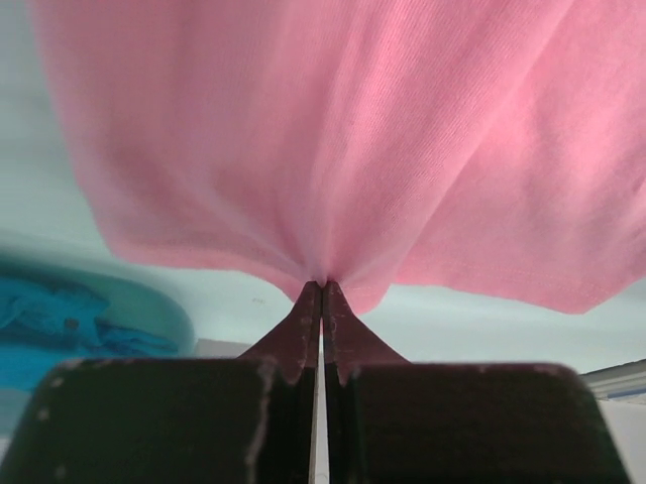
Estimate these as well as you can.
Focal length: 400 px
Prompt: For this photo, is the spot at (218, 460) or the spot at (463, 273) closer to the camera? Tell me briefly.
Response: Going with the spot at (218, 460).

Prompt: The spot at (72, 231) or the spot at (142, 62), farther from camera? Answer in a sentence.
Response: That's the spot at (72, 231).

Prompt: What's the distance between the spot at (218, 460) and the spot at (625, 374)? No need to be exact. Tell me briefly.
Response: ~474 mm

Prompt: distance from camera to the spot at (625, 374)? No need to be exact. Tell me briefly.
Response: Approximately 380 mm.

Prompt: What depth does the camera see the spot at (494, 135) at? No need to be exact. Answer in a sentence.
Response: It's about 117 mm away.

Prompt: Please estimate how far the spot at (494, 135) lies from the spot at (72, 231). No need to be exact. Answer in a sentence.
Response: My estimate is 185 mm.

